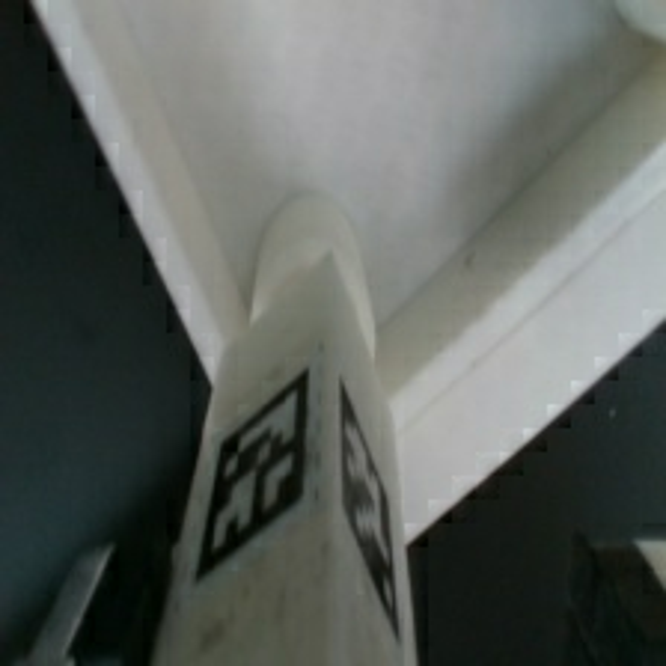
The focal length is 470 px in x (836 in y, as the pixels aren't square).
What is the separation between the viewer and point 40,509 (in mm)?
160

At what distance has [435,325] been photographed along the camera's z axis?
0.452 feet

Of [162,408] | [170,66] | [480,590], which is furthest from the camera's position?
[480,590]

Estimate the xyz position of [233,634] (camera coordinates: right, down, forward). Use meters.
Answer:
(-0.015, 0.025, 0.068)

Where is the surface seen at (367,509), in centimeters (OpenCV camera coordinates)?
(0.5, 1.8, 8.1)

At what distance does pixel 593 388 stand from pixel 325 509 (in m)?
0.13

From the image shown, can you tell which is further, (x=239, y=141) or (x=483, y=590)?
(x=483, y=590)

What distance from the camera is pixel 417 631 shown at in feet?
0.61

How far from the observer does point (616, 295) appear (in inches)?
5.07

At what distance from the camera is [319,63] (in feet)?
0.44

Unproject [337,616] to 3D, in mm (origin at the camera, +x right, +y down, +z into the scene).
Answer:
(0, 21, 60)

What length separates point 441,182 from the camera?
5.74 inches

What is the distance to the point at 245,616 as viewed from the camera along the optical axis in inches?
2.67

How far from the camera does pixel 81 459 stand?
0.16 metres

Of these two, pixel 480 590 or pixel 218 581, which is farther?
pixel 480 590

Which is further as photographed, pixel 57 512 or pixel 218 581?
pixel 57 512

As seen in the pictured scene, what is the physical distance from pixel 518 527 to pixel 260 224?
0.379ft

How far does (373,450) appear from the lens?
3.69 inches

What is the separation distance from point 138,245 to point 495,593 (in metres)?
0.15

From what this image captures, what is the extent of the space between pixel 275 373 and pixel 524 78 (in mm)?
97

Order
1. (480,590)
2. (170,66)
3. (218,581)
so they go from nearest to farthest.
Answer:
(218,581) → (170,66) → (480,590)

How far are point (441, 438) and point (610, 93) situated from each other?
0.08 metres
